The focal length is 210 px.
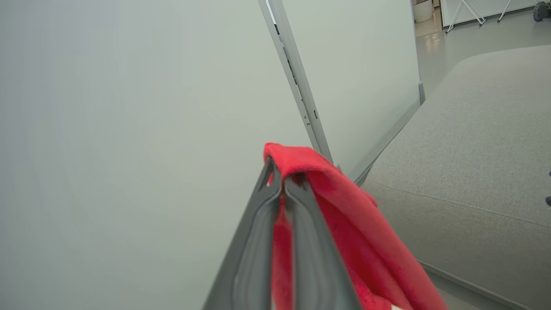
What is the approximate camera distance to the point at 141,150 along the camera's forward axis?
46.3cm

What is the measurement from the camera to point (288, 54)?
700mm

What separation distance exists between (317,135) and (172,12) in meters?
0.60

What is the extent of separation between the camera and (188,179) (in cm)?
53.8

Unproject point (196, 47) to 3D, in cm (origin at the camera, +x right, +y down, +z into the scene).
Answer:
(-19.4, -24.5, 50.5)

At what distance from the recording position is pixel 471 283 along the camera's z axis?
47.3 cm

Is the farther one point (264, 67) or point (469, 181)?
point (264, 67)

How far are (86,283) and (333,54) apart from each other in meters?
1.00

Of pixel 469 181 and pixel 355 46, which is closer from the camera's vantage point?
pixel 469 181

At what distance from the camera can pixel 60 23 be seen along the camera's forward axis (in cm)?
34.6

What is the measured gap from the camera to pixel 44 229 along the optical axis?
0.37 m

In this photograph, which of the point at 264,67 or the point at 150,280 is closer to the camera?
the point at 150,280

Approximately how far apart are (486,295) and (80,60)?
3.344ft

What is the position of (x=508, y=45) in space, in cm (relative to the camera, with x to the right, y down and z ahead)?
(243.9, -107.0, 204.7)

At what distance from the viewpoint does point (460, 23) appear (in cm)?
314.2

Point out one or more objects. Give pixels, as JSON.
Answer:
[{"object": "red cloth", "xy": [344, 215]}]

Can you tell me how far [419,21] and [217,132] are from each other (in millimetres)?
5994

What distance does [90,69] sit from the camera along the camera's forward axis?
385mm
